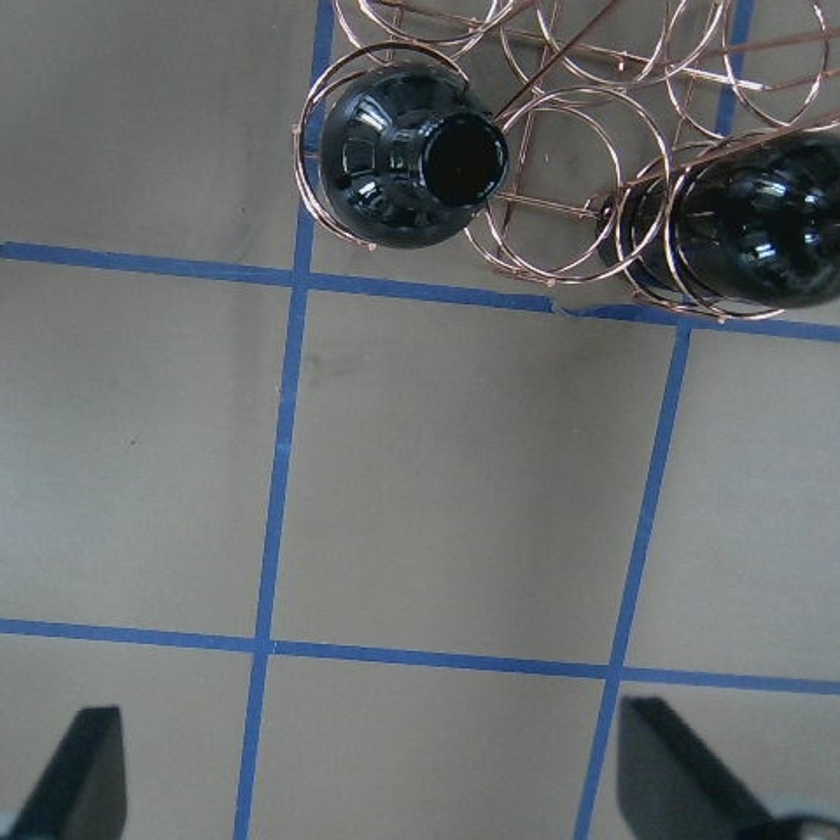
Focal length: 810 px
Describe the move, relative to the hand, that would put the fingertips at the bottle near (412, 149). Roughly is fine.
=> 2 cm to the right, 13 cm up, 9 cm forward.
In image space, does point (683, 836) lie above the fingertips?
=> No.
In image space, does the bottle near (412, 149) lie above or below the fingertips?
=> Above.
